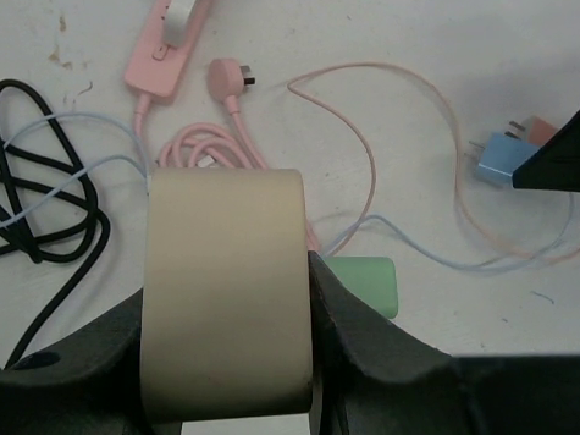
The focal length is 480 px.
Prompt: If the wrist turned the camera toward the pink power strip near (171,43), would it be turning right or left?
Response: left

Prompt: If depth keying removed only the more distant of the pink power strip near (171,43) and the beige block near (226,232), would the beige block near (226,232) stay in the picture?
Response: yes

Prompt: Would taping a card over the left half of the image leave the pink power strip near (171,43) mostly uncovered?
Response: no

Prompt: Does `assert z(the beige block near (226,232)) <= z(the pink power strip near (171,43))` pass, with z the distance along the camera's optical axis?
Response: yes

